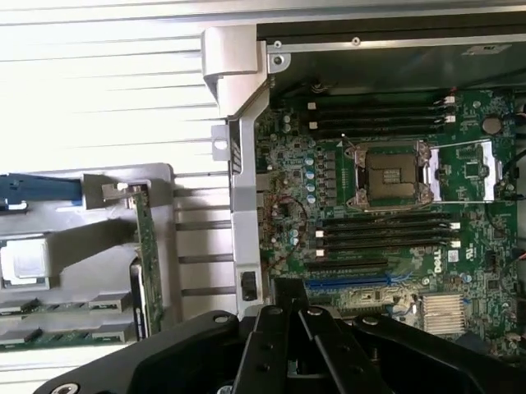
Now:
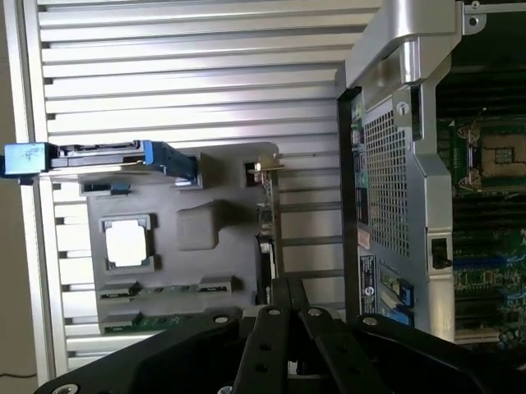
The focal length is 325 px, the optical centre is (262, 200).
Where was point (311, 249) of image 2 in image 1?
[208, 266]
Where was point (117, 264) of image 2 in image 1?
[13, 282]
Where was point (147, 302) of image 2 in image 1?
[43, 319]
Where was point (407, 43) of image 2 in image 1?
[219, 81]
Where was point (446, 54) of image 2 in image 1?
[253, 91]
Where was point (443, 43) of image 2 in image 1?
[249, 81]
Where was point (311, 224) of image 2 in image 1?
[207, 242]
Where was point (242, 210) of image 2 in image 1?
[136, 229]
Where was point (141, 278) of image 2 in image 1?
[40, 295]
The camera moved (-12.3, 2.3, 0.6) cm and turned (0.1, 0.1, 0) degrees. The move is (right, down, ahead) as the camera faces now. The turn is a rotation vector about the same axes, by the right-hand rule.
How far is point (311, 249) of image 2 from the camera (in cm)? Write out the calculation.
Same point in image 1: (208, 266)
Lens distortion: small
Corrected for the turn = (208, 266) rotated by (-0.1, -0.1, 0) degrees = (207, 267)
Shift in x = 207 - 311 = -104 px
Pixels from centre = 207 - 262 = -55 px
Depth = (focal length * move right - pixels from centre * move ahead) / shift = (325 * (-12.3) - (-55) * 0.6) / (-104) = (-3997.5 - (-33)) / (-104) = -3964.5 / (-104) = 38.1 cm
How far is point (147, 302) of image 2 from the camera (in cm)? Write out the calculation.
Same point in image 1: (43, 319)
Lens distortion: small
Corrected for the turn = (43, 319) rotated by (-0.1, -0.1, 0) degrees = (42, 320)
Shift in x = 42 - 147 = -105 px
Pixels from centre = 42 - 262 = -220 px
Depth = (focal length * move right - pixels from centre * move ahead) / shift = (325 * (-12.3) - (-220) * 0.6) / (-105) = (-3997.5 - (-132)) / (-105) = -3865.5 / (-105) = 36.8 cm
